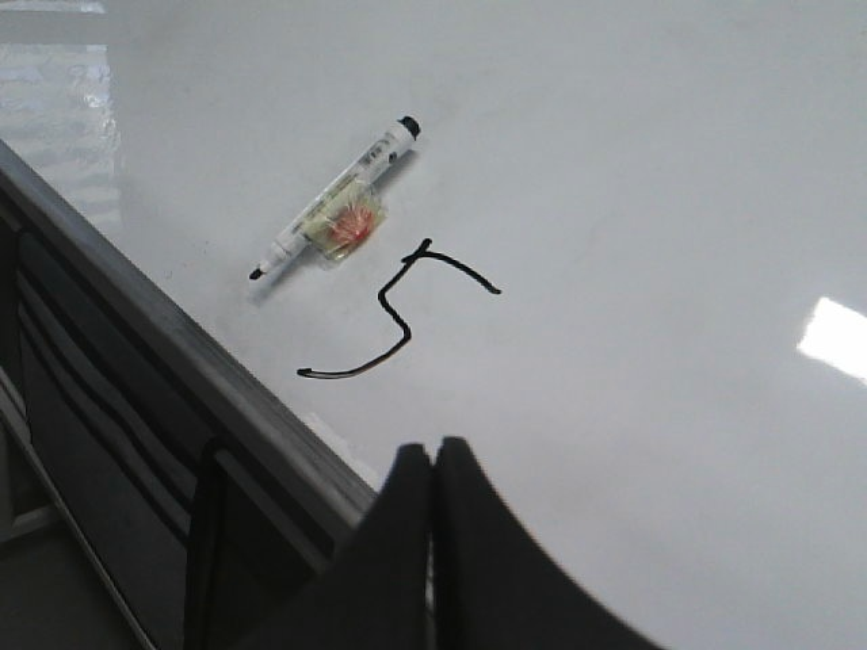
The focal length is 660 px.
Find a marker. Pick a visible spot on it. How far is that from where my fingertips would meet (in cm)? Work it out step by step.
Where the fingertips would meet: at (442, 490), depth ≈ 11.7 cm
Marker: at (344, 213), depth ≈ 39.1 cm
Ahead = object depth - fingertip depth = 39.1 - 11.7 = 27.4 cm
Right of the fingertips ≈ -5.6 cm
Down from the fingertips ≈ -8.9 cm
Total distance = √(ahead² + right² + down²) = √(27.4² + (-5.6)² + (-8.9)²) = 29.3 cm
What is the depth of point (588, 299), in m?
0.317
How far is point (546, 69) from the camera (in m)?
0.397
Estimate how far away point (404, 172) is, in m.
0.404
